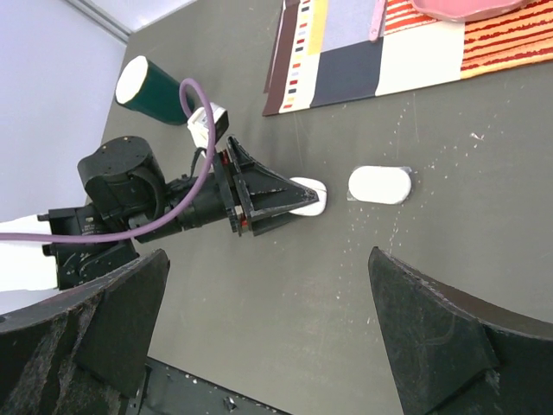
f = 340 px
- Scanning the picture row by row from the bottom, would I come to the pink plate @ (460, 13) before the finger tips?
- No.
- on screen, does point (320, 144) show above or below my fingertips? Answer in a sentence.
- Point (320, 144) appears above the fingertips in the picture.
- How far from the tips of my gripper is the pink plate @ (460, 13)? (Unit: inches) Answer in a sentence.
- From the fingertips, the distance to the pink plate comes to 14.8 inches.
